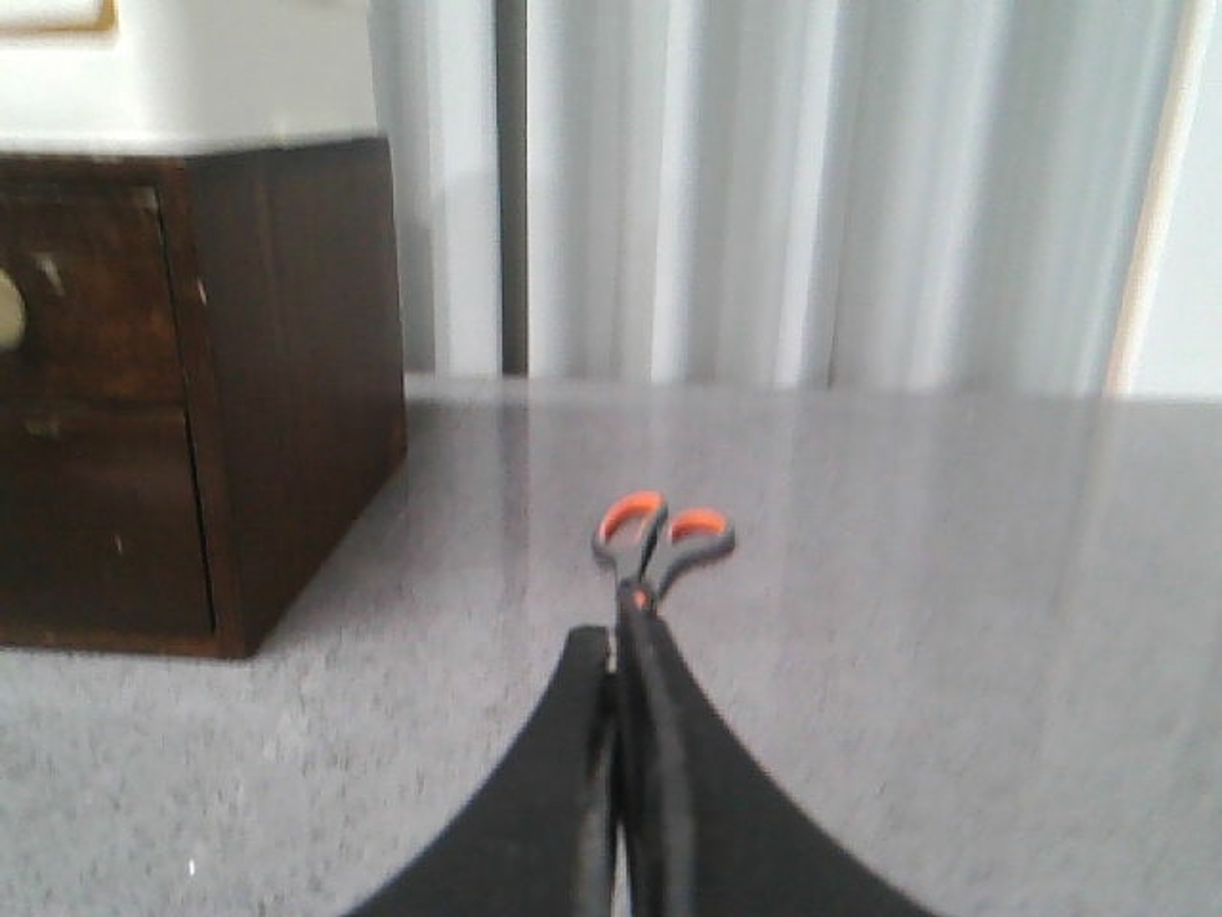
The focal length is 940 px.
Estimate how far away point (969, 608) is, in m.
0.476
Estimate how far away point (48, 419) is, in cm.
38.0
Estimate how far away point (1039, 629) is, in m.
0.459
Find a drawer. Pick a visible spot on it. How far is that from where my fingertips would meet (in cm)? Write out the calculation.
Where the fingertips would meet: pixel (629, 694), depth ≈ 11.7 cm
Drawer: pixel (83, 258), depth ≈ 35.4 cm
Forward = object depth − fingertip depth = 35.4 − 11.7 = 23.7 cm
Right of the fingertips ≈ -19.8 cm
Down from the fingertips ≈ -9.8 cm
Distance = √(forward² + right² + down²) = √(23.7² + (-19.8)² + (-9.8)²) = 32.4 cm
